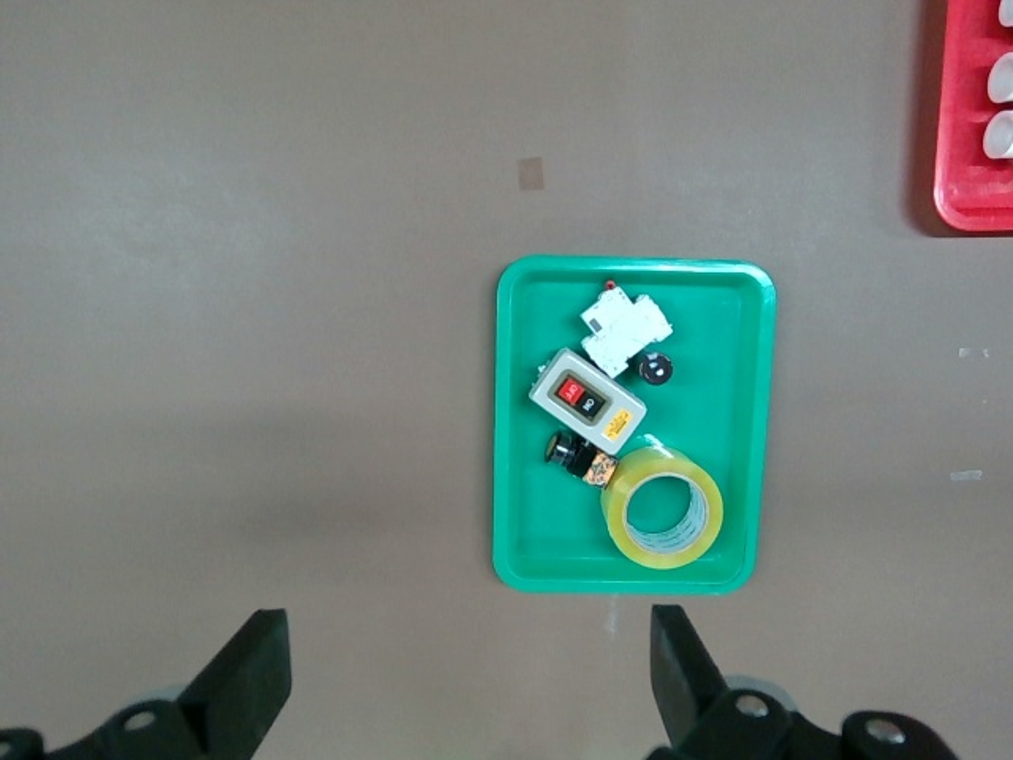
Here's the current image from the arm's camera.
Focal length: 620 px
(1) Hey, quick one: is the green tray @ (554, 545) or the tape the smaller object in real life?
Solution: the tape
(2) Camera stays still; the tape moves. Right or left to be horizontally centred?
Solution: left
